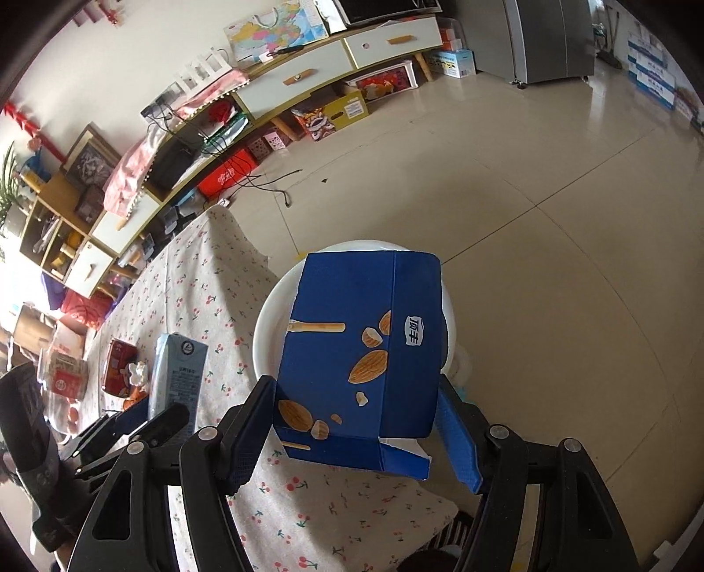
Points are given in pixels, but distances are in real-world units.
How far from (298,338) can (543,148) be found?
959 mm

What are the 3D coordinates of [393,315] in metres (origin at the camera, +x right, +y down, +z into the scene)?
(0.017, 0.002, 0.114)

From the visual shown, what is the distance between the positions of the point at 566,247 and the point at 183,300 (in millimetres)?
753

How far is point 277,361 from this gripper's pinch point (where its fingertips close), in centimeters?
15.2

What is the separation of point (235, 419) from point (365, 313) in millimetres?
68

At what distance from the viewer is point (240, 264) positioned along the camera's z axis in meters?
0.395

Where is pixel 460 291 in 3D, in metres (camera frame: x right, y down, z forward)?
(0.219, -0.038, 0.529)

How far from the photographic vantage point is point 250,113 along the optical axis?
0.815m

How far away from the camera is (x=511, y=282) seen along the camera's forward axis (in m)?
0.495

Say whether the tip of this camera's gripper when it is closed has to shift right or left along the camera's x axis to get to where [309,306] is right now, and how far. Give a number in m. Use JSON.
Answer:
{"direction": "left", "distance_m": 0.022}

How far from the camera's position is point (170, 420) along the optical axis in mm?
146

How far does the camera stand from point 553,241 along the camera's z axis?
19.23 inches

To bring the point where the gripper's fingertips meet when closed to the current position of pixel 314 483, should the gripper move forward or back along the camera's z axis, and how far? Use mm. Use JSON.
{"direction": "forward", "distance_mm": 66}

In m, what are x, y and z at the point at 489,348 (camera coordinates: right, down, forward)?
(0.257, 0.073, 0.465)

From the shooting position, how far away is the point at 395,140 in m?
0.810

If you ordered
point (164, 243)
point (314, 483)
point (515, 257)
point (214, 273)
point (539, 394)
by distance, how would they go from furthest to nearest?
point (164, 243) > point (515, 257) > point (539, 394) > point (214, 273) > point (314, 483)

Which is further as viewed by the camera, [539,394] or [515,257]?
[515,257]

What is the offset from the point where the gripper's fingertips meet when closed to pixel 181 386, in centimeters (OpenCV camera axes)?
(-12.8, 1.9, 3.4)

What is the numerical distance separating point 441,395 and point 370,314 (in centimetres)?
4.5

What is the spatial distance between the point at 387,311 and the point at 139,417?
224mm

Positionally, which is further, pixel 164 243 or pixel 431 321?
pixel 164 243

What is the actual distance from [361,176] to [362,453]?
83.0cm

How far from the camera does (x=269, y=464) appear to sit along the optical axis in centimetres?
19.4

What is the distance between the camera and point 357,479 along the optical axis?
0.960ft

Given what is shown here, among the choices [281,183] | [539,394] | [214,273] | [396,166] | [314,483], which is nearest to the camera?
[314,483]

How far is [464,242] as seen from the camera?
56.9 cm
